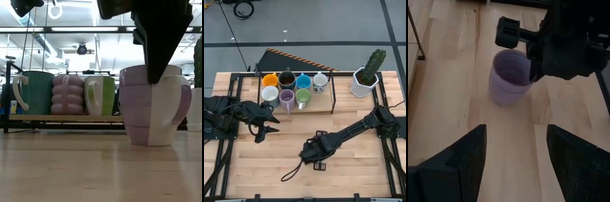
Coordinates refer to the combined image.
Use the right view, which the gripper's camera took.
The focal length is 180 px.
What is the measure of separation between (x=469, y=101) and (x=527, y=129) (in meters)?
0.140

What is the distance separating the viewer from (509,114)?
40.5cm

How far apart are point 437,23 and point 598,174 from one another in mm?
565

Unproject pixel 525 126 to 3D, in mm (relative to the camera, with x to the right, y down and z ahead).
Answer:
(36, 55, 398)

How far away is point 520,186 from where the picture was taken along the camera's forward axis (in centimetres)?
33.3

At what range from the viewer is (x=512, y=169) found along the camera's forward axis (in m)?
0.346

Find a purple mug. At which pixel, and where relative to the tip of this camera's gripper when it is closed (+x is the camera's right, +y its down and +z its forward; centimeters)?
[510,75], offset (-0.4, -7.2, 27.4)

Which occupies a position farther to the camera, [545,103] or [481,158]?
[545,103]

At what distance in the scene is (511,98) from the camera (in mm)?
371

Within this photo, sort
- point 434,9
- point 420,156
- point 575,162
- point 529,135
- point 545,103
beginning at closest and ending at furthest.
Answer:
point 575,162 → point 420,156 → point 529,135 → point 545,103 → point 434,9

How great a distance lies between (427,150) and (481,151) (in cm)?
29.0

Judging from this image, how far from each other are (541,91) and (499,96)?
0.436ft

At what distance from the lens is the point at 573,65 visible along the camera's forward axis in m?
0.239

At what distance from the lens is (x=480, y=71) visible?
0.452 meters

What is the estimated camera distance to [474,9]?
574 mm

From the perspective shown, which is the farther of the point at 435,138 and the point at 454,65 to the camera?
the point at 454,65

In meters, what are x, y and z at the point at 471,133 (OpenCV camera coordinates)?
(-0.019, 0.017, 0.091)

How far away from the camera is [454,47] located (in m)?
0.477
